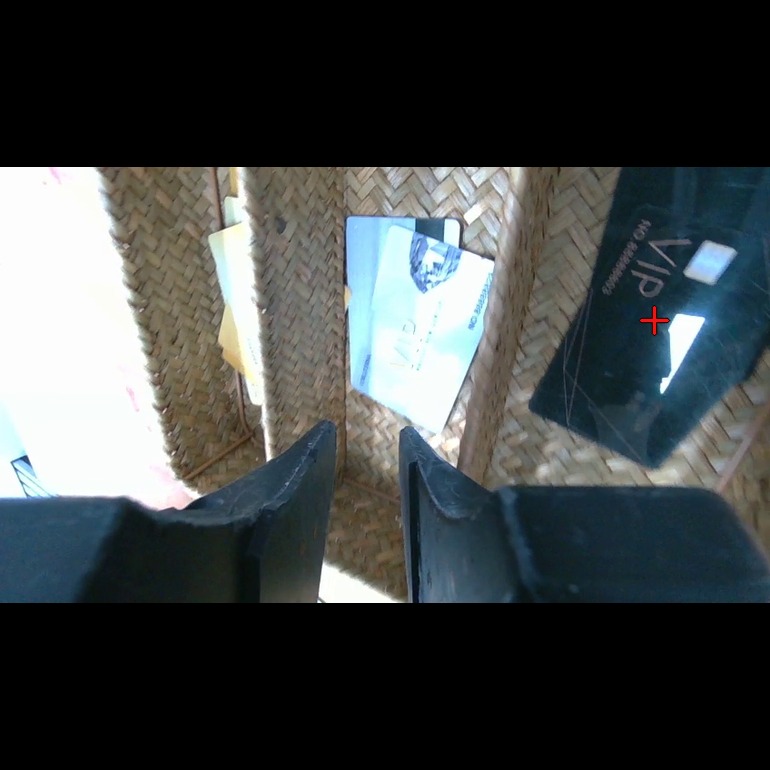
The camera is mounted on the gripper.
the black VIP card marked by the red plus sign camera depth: 134 millimeters
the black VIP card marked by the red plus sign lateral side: right
